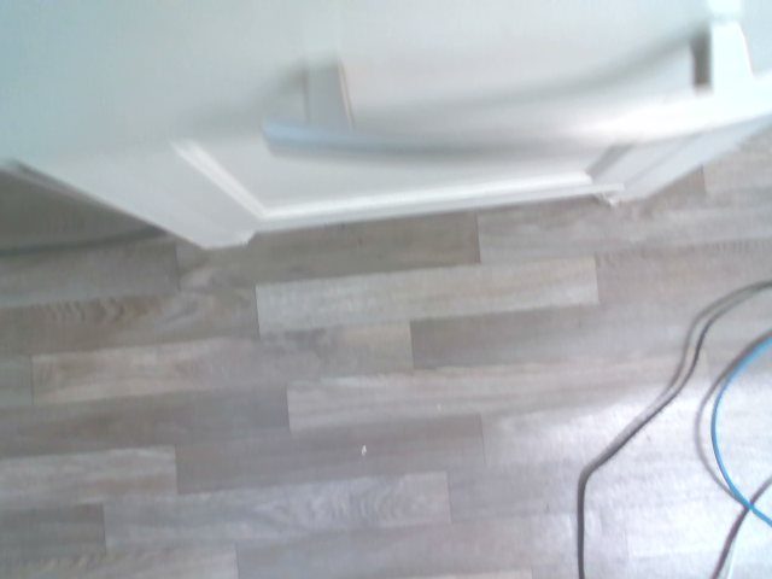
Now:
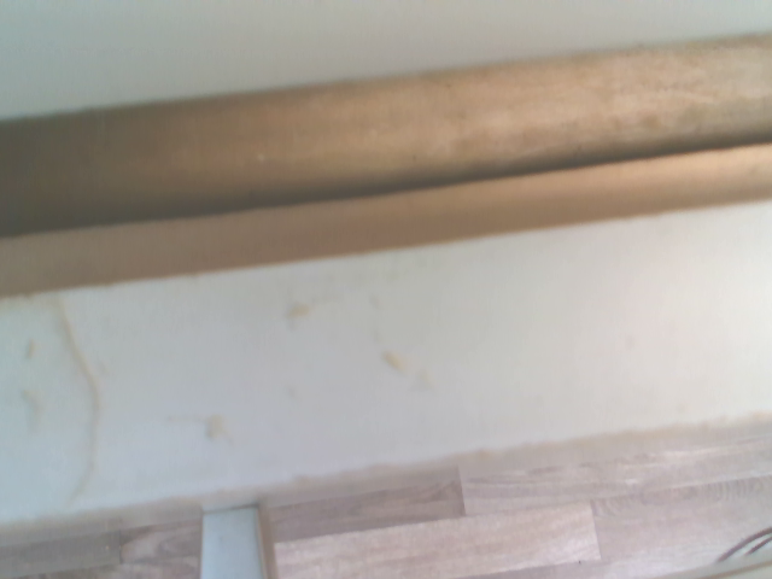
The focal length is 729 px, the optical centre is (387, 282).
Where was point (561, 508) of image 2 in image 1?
[568, 259]
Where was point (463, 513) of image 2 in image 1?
[479, 261]
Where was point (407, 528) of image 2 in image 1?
[428, 272]
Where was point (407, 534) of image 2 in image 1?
[427, 277]
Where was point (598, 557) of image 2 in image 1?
[597, 301]
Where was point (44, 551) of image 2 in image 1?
[111, 279]
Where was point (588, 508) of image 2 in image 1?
[592, 260]
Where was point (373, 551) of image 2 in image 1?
[397, 290]
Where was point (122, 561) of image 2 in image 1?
[180, 289]
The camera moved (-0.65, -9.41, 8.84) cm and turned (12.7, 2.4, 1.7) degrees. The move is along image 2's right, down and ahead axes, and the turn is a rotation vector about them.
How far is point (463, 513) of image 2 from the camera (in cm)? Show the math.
In image 1: (479, 261)
Lens distortion: small
With the camera's turn undone = (479, 261) rotated by (-12.7, -2.4, -1.7) degrees = (451, 422)
Disparity in y = 422 - 513 = -91 px
Pixels from centre = 422 - 282 = 140 px
Depth = (focal length * move down - pixels from centre * move ahead) / disparity = (729 * (-9.41) - 140 * 8.84) / (-91) = (-6859.89 - 1237.6) / (-91) = -8097.49 / (-91) = 89.0 cm
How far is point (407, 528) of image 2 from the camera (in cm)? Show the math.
In image 1: (428, 272)
Lens distortion: small
With the camera's turn undone = (428, 272) rotated by (-12.7, -2.4, -1.7) degrees = (400, 435)
Disparity in y = 435 - 528 = -93 px
Pixels from centre = 435 - 282 = 153 px
Depth = (focal length * move down - pixels from centre * move ahead) / disparity = (729 * (-9.41) - 153 * 8.84) / (-93) = (-6859.89 - 1352.52) / (-93) = -8212.41 / (-93) = 88.3 cm
